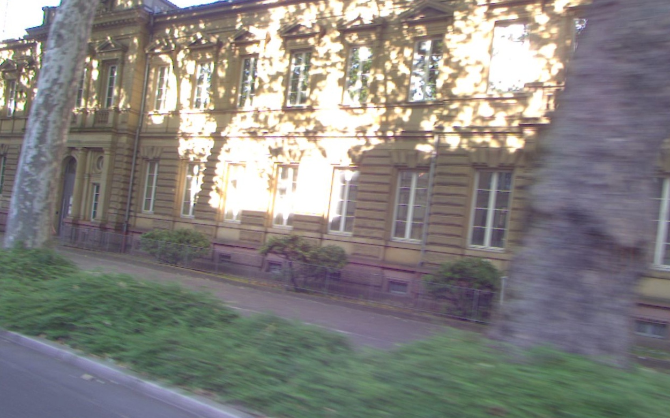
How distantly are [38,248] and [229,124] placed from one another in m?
12.5

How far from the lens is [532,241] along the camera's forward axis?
4571 mm

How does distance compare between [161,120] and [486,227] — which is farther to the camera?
[161,120]

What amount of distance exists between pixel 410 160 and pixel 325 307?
19.9 ft

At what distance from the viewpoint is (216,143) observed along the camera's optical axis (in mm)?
21594

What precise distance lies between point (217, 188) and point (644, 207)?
18.5 meters

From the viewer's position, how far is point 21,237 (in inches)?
369

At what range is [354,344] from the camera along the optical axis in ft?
27.2

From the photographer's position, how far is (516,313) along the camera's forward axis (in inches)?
177

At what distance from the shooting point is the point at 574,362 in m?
4.13

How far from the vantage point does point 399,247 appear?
16936mm

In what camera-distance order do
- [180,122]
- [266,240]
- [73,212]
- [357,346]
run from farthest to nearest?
[73,212] → [180,122] → [266,240] → [357,346]

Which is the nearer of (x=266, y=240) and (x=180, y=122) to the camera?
(x=266, y=240)

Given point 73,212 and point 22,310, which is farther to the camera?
point 73,212

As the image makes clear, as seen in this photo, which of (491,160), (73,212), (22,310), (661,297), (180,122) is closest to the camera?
(22,310)

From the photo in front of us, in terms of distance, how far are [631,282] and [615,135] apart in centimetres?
118

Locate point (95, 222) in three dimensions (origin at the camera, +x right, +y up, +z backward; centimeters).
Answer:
(-1057, -61, -2354)

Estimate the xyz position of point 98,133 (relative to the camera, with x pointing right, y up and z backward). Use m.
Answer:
(-10.62, 3.26, -24.25)

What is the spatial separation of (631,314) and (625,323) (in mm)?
168

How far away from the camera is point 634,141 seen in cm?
426

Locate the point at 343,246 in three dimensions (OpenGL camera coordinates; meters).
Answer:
(0.30, -1.25, -18.06)

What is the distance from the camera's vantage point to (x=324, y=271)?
51.6 feet

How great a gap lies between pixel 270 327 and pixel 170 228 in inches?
698
